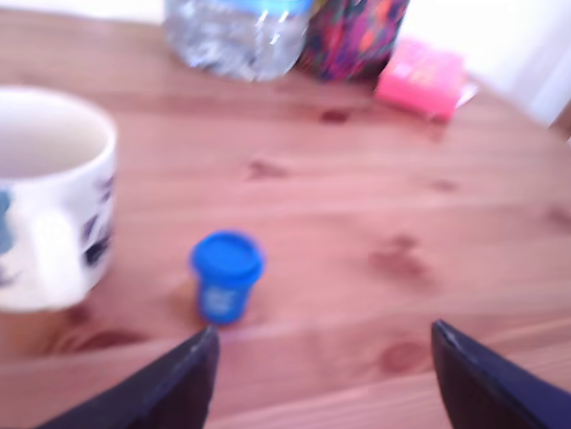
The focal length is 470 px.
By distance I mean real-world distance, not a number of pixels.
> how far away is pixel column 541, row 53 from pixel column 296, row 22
21.2 inches
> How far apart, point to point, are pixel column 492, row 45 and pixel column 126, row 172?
25.9 inches
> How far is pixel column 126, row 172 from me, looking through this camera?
13.8 inches
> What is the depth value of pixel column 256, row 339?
10.0 inches
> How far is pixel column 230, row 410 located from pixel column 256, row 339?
1.7 inches
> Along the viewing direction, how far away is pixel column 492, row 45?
30.1 inches
